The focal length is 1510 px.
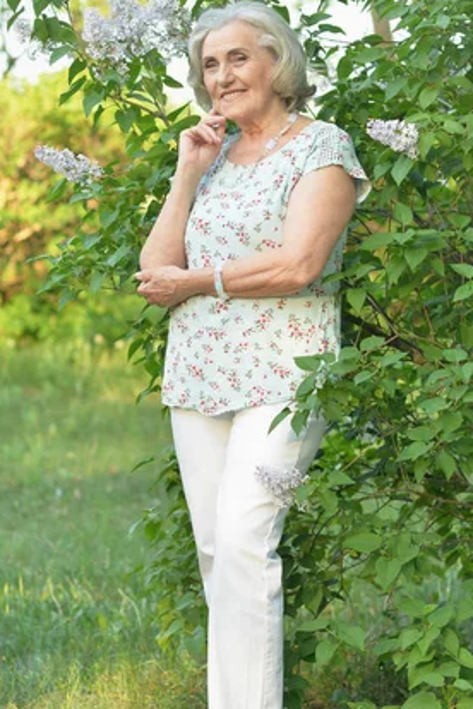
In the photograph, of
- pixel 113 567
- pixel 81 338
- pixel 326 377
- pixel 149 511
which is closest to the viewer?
pixel 326 377

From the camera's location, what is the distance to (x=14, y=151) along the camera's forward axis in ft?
40.3

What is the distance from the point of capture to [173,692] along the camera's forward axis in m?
4.50

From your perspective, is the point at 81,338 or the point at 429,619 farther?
the point at 81,338

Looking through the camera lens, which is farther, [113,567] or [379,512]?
[113,567]

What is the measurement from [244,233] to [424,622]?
1018 mm

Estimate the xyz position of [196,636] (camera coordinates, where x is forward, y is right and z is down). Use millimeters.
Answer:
(4350, -116, 814)

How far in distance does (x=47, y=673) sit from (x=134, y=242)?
152 centimetres

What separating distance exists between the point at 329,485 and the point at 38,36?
1375mm

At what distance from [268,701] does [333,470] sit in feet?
1.89

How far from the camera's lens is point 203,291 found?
11.9ft

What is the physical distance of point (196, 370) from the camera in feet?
12.2

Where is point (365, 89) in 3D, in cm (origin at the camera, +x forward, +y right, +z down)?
(383, 33, -67)

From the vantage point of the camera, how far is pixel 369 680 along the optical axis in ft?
14.6

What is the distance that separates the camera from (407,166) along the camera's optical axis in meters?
3.37

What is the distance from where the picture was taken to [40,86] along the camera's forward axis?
12.6 meters

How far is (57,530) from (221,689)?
3503 millimetres

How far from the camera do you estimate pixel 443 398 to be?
3.33 metres

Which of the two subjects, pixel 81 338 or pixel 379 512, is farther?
pixel 81 338

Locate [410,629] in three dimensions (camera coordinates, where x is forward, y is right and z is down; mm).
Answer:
(3574, 411, 650)

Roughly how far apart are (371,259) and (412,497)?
63cm

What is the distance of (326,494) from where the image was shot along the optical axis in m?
3.47

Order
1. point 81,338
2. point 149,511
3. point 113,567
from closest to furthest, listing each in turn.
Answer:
point 149,511 < point 113,567 < point 81,338
